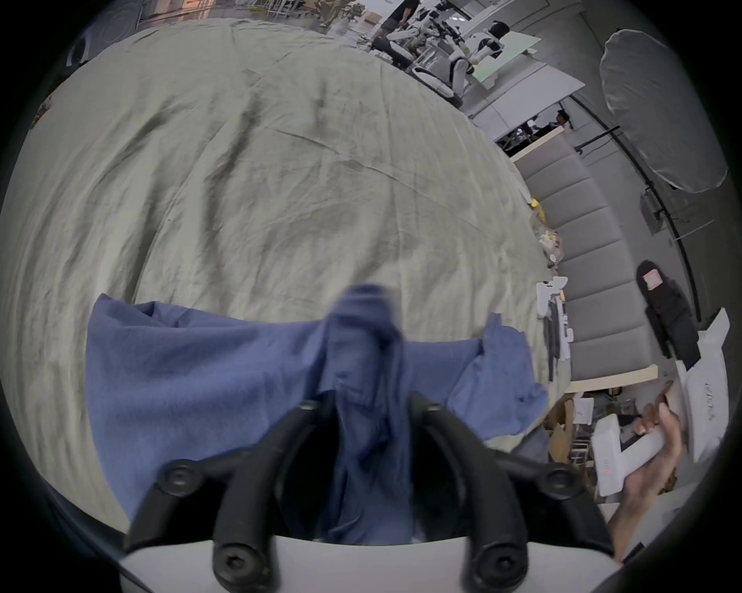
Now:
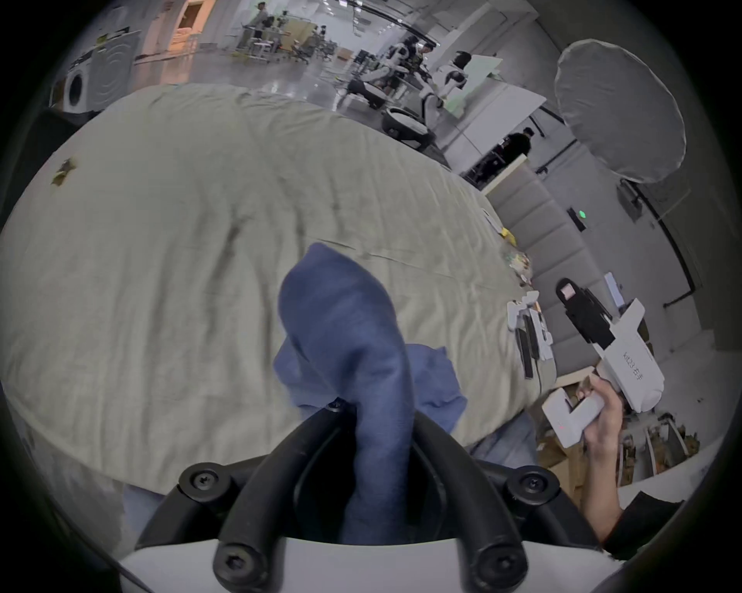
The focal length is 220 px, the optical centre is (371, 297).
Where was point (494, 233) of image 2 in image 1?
[523, 200]
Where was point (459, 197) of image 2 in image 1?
[487, 150]
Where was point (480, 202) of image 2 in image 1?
[508, 165]
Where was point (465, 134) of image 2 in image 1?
[493, 106]
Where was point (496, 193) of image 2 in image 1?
[525, 162]
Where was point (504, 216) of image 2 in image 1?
[532, 189]
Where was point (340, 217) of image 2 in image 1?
[323, 115]
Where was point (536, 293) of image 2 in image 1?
[564, 280]
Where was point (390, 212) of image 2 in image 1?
[403, 131]
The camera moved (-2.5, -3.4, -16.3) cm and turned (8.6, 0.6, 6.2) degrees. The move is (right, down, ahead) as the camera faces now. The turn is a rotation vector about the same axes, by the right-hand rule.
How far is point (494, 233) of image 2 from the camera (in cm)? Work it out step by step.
In image 1: (523, 200)
Lens distortion: too large to triangulate
Depth by eye ≈ 89.1 cm
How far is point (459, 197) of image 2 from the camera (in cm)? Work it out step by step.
In image 1: (487, 150)
Lens distortion: too large to triangulate
Depth by eye ≈ 87.1 cm
